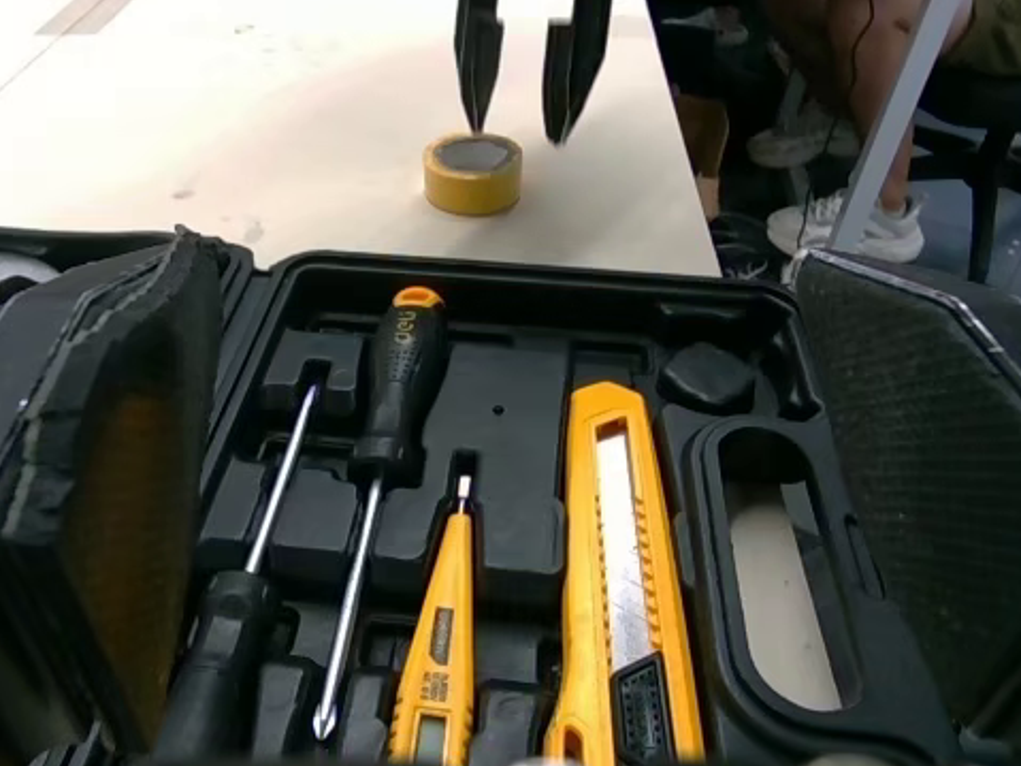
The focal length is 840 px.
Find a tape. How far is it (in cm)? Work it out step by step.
Location: (472, 171)
Opposite edges: (425, 174), (519, 174)
Apparent size = 519 - 425 = 94 px
Actual size ~ 4.2 cm
Depth = focal length * actual size / apparent size = 840 * 4.2 / 94 = 37.5 cm
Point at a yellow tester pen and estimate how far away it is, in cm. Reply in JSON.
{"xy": [435, 705], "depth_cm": 18.7}
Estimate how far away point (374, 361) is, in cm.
26.7
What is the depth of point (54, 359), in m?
0.063
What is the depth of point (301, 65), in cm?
51.4
